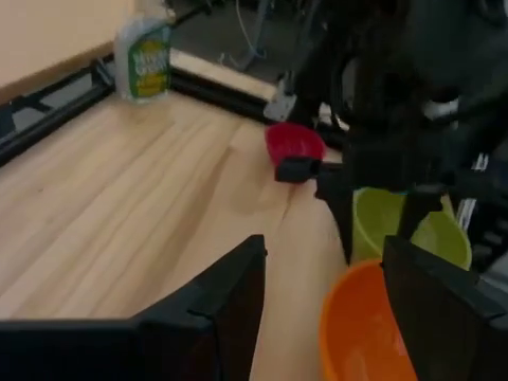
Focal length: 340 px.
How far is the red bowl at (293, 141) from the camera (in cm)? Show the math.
Physical size: about 10.7 cm
Edge pixels: (266, 146), (320, 138)
Size in pixels = sqrt((320 - 266)^2 + (146 - 138)^2) = 55 px
Depth = focal length * physical size / size in pixels = 340 * 10.7 / 55 = 66.1 cm
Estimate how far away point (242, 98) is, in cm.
76.7
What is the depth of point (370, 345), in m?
0.43
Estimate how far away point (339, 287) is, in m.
0.37
